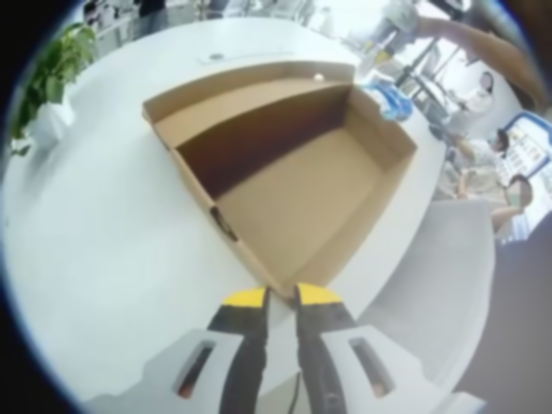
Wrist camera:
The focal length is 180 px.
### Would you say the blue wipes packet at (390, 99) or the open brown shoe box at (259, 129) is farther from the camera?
the blue wipes packet

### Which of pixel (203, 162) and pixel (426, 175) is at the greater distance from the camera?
pixel (426, 175)

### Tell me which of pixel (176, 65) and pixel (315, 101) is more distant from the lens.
pixel (176, 65)

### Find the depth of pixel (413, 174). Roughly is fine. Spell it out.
three hundred thirty-nine millimetres

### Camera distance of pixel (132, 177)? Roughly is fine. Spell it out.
one hundred eighty-five millimetres

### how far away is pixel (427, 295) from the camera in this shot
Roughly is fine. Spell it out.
one hundred eighty-five millimetres

